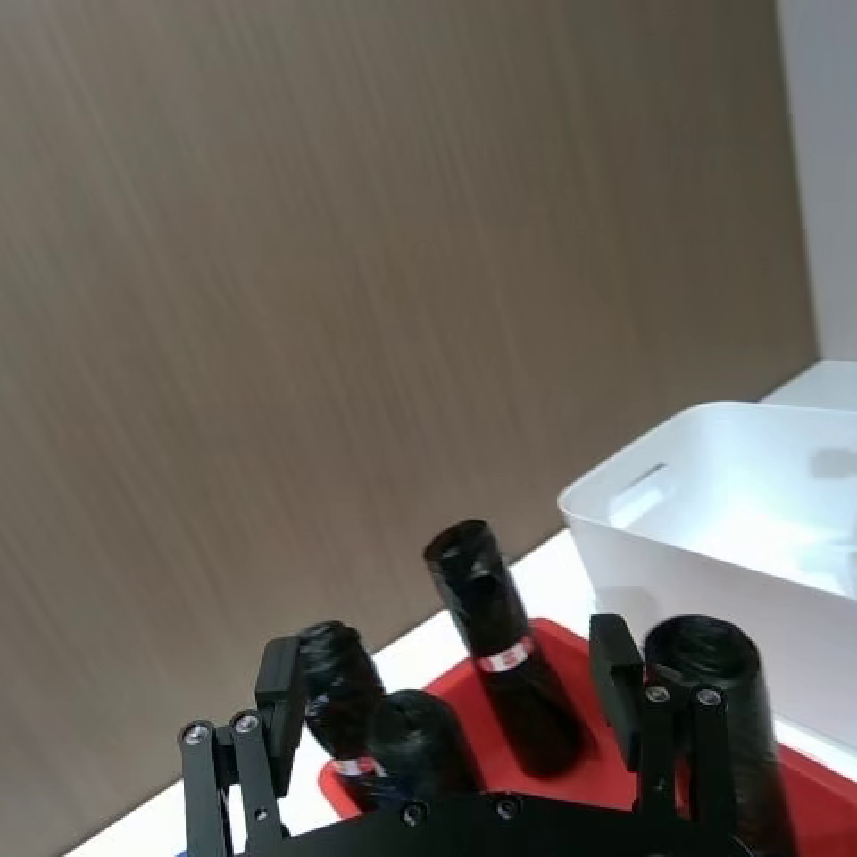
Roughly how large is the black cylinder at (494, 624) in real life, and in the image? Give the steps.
Real size ~ 15.9 cm
Edges: (450, 529), (561, 770)
Size in the image = sqrt((561 - 450)**2 + (770 - 529)**2) = 265 px
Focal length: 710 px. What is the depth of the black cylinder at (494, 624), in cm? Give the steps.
Distance from the camera = focal length * real size / size in the image = 710 * 15.9 / 265 = 42.6 cm
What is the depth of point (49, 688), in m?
0.474
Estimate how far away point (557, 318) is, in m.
0.657
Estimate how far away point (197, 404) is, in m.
0.506
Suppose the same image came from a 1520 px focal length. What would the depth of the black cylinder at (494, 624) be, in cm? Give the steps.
Distance from the camera = focal length * real size / size in the image = 1520 * 15.9 / 265 = 91.2 cm
